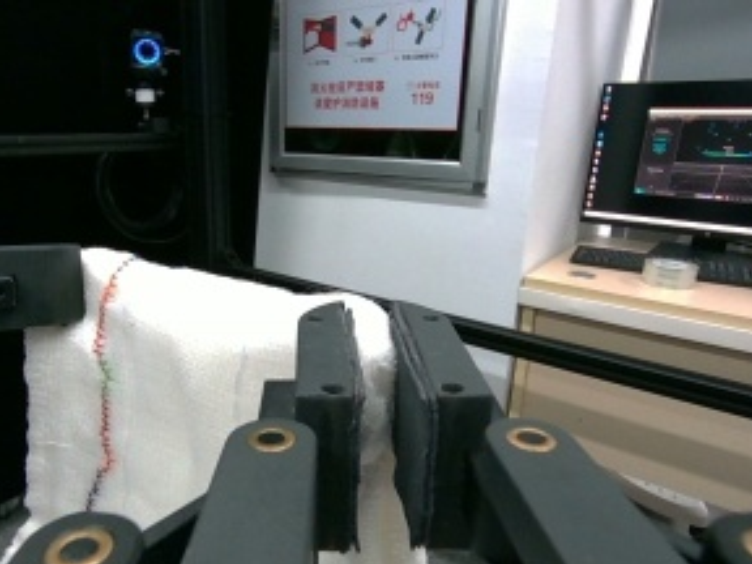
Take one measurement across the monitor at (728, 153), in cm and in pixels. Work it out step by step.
True size ≈ 36.7 cm
Edge pixels: (726, 82), (731, 242)
Apparent size = √((731 − 726)² + (242 − 82)²) = 160 px
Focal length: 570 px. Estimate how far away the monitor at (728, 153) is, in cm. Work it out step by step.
Distance = focal length × true size / apparent size = 570 × 36.7 / 160 = 130.7 cm
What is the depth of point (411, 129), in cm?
131.6
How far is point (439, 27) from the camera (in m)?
1.21
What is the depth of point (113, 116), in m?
1.31
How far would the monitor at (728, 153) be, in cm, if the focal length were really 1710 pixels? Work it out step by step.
Distance = focal length × true size / apparent size = 1710 × 36.7 / 160 = 392.2 cm
